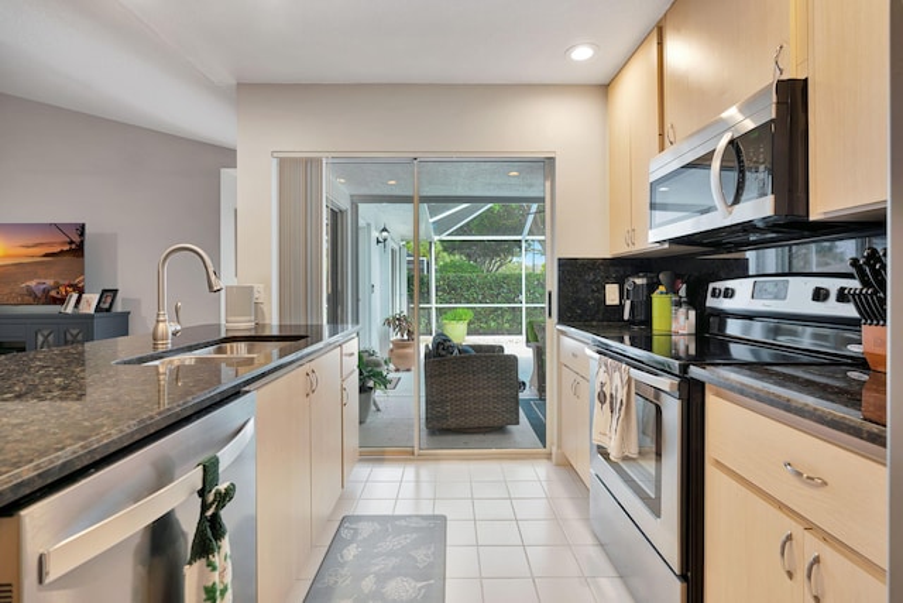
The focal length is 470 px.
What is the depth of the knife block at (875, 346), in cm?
120.6
